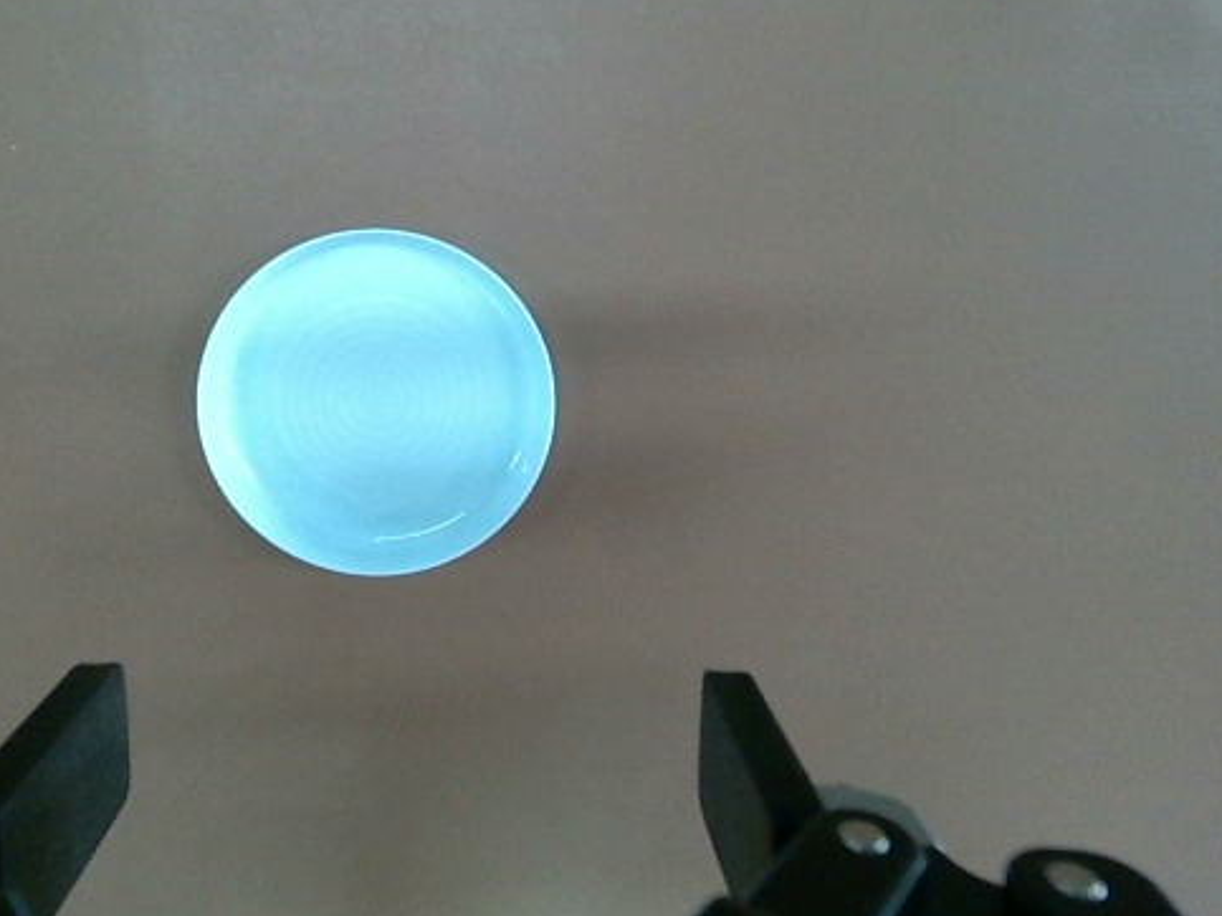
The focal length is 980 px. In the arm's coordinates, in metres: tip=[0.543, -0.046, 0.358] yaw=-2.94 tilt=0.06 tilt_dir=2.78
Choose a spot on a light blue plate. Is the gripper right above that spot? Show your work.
Light blue plate: pixel (375, 373)
Going straight down, the gripper lands at: (427, 353)
Error right in the image ~ -0.027 m
Error up in the image ~ -0.010 m
Image right, in the arm's axes = (cos(yaw), sin(yaw)) = (cos(-2.94), sin(-2.94)) = (-0.980, -0.200)
Image up, in the arm's axes = (-sin(yaw), cos(yaw)) = (0.200, -0.980)
Move = error right * image right + error up * image up = -0.027 * (-0.980, -0.200) + (-0.010) * (0.200, -0.980) = (0.024, 0.015) m
Goal = tip + move = (0.543, -0.046) + (0.024, 0.015) = (0.567, -0.031) m
Length of the move = sqrt(0.024**2 + 0.015**2) = 0.028 m
Lined up (within 0.02 m)? 0.028 >= 0.02, so no
